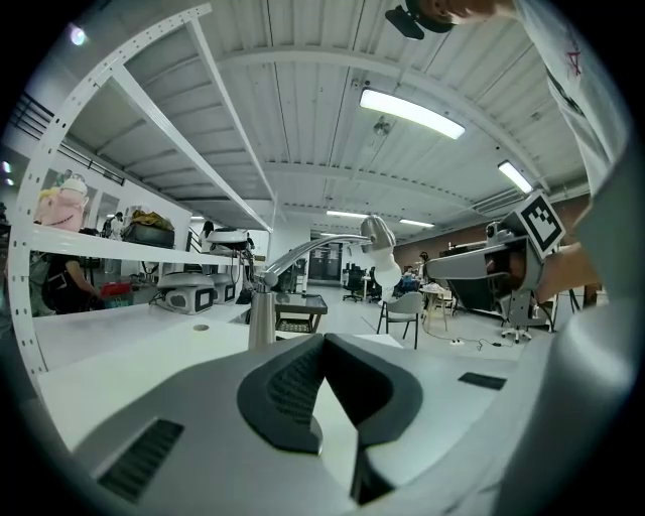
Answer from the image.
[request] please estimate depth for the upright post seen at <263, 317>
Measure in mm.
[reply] It's about 131 mm away.
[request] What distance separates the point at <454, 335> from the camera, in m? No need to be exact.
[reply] Somewhere near 1.85 m.
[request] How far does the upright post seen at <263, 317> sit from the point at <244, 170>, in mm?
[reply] Around 1504 mm.
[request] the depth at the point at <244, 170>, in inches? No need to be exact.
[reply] The camera is 47 in from the point at <244, 170>.
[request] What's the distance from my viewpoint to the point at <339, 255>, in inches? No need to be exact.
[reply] Around 186 in.
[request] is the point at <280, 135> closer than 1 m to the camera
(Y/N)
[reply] N
